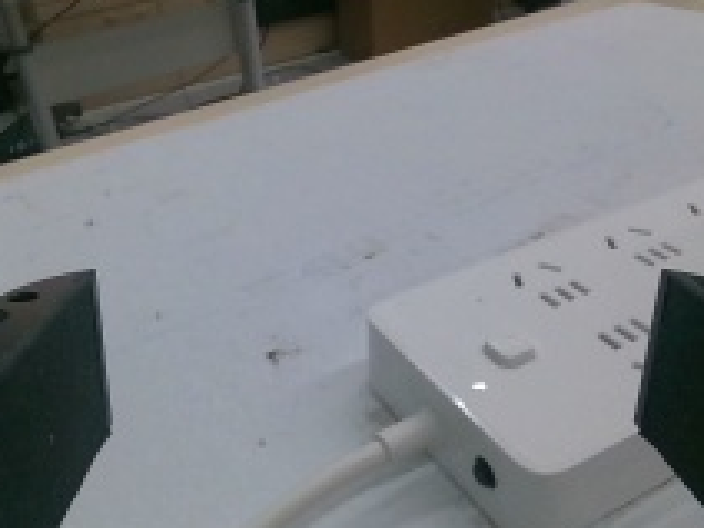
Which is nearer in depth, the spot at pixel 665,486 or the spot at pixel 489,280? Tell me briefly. Looks like the spot at pixel 665,486.
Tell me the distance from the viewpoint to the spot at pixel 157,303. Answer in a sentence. The camera is 29.9 centimeters from the spot at pixel 157,303.
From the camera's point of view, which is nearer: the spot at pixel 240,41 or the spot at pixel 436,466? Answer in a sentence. It's the spot at pixel 436,466.
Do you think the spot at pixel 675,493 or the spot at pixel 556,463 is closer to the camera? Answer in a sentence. The spot at pixel 556,463 sits closer.
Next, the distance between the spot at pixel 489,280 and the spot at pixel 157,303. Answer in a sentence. My estimate is 13.9 centimeters.
